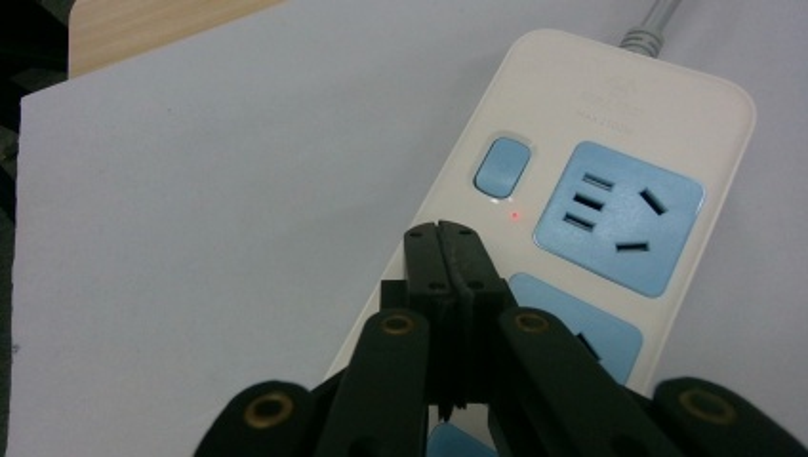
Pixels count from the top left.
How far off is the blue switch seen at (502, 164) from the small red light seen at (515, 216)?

16 millimetres

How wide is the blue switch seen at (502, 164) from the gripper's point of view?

11 millimetres

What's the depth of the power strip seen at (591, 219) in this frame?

108 millimetres

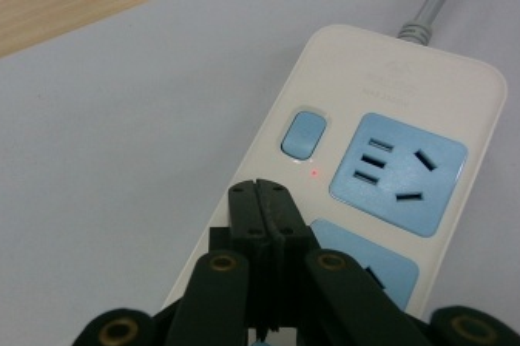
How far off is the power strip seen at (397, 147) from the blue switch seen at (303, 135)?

31 millimetres

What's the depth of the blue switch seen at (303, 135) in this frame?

118 millimetres

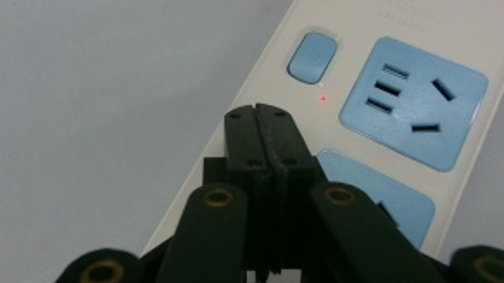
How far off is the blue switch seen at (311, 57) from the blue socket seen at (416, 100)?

34 millimetres

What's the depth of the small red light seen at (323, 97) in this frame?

115 millimetres

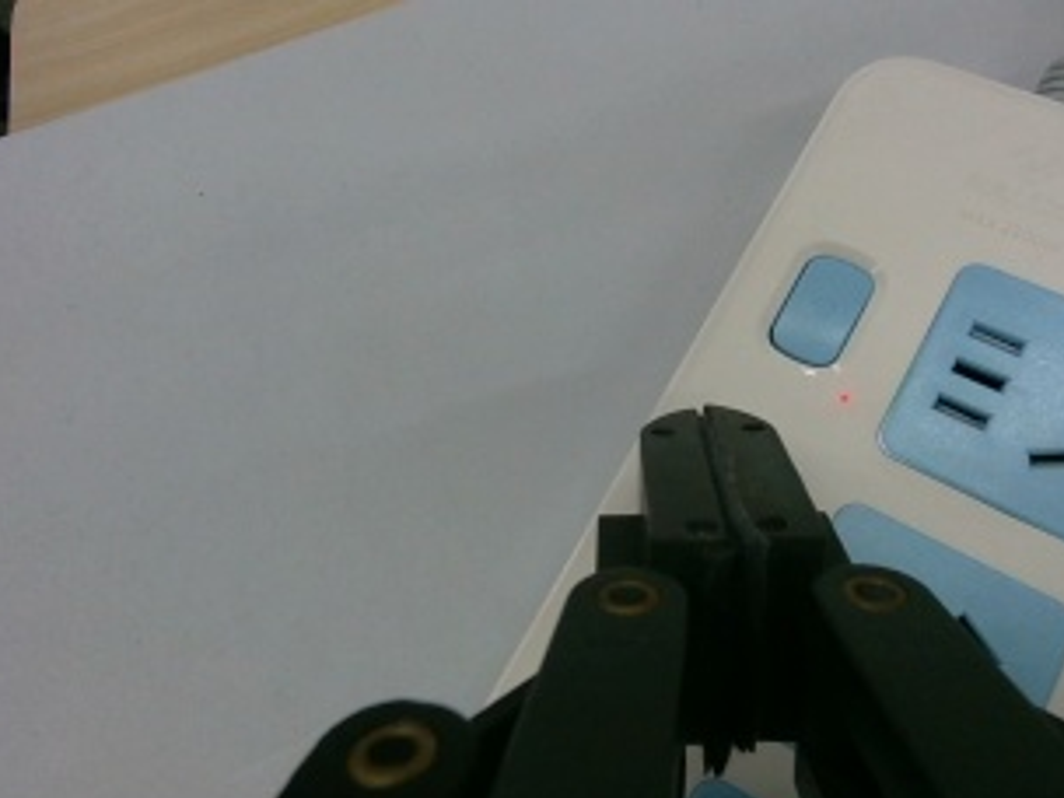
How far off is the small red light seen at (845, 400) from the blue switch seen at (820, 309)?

15 millimetres

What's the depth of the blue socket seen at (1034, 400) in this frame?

107 millimetres

